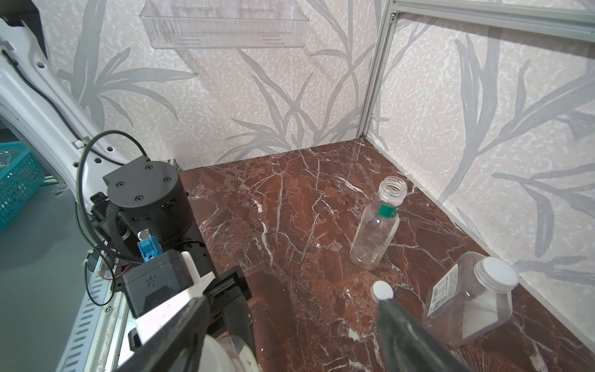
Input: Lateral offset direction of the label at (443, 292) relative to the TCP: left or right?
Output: right
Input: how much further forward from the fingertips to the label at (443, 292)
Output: approximately 18.4 centimetres
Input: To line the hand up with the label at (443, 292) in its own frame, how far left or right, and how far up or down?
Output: right: 25.9 centimetres / down: 22.0 centimetres
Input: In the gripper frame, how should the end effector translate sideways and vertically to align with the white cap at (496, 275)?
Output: right: 26.7 centimetres / down: 12.9 centimetres
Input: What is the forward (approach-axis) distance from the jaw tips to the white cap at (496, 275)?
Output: approximately 13.5 centimetres
